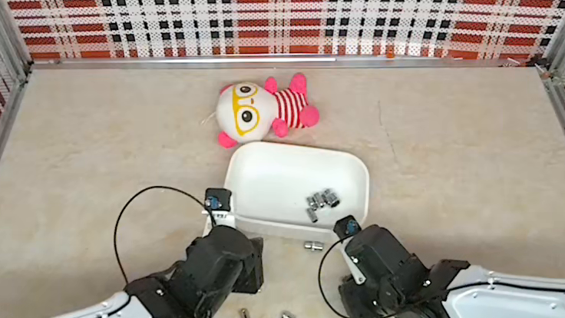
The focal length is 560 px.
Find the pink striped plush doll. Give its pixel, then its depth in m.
(246, 111), 1.054 m
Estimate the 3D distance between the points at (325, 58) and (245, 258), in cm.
72.9
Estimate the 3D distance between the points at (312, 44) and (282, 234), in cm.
49.6
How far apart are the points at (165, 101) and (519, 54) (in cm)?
79.0
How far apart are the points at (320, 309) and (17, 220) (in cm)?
54.9
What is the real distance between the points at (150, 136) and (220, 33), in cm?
29.2
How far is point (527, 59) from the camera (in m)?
1.27
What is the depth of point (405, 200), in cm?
101.9
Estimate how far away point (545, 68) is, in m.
1.26
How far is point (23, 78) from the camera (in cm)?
124.4
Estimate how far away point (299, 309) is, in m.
0.89
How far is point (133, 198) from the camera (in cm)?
70.7
